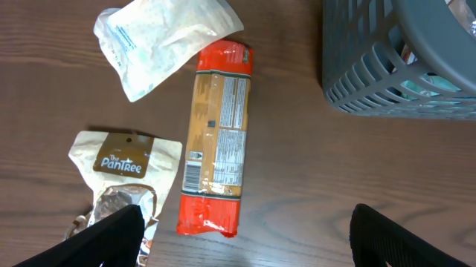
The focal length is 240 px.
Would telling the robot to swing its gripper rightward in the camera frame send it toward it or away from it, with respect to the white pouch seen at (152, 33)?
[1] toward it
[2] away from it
[2]
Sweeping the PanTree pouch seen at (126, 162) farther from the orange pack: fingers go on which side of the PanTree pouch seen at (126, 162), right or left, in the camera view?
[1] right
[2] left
[1]
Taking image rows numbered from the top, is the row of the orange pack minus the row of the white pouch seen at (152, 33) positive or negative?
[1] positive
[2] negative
[1]
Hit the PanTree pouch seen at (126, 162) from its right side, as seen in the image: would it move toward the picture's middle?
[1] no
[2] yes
[1]
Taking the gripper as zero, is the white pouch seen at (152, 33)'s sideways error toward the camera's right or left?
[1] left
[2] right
[1]
